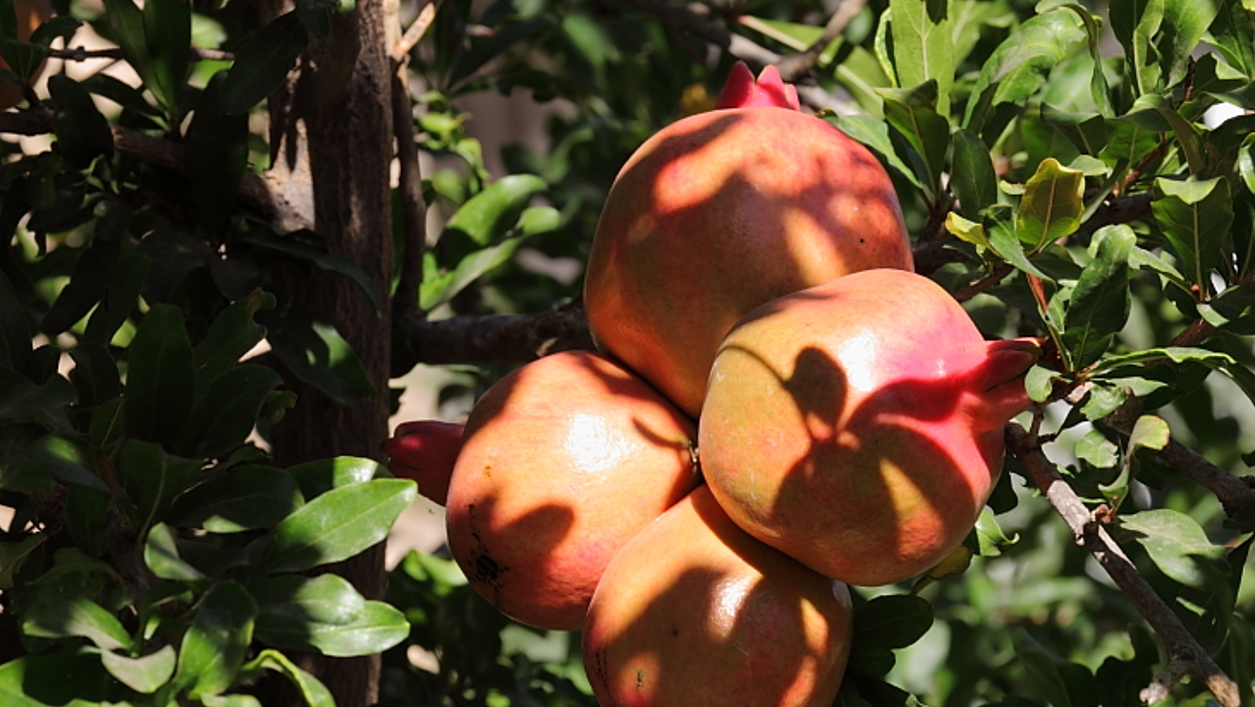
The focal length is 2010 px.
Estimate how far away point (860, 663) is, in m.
0.563
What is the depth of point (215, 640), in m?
0.491
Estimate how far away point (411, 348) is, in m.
0.743
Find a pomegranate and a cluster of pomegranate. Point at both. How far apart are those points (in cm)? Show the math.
Pomegranate: at (731, 229), depth ≈ 53.9 cm
Cluster of pomegranate: at (729, 439), depth ≈ 51.2 cm
Offset in the image plane ≈ 5.5 cm
Depth offset = 53.9 - 51.2 = 2.7 cm
Distance = √(offset in the image plane² + depth offset²) = √(5.5² + 2.7²) = 6.1 cm
